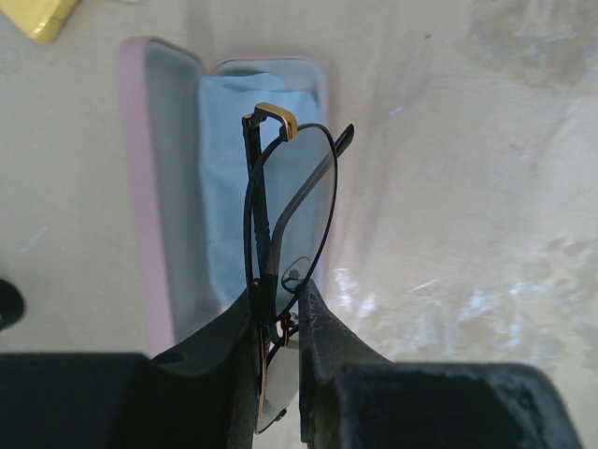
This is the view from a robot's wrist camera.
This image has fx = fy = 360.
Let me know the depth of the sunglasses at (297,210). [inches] 5.5 in
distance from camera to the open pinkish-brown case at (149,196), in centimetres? 15.9 cm
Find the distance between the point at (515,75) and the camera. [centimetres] 20.3 cm
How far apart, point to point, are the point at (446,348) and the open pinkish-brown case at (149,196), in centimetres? 21.7 cm
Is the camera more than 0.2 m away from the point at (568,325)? Yep
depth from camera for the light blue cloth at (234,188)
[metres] 0.220 m
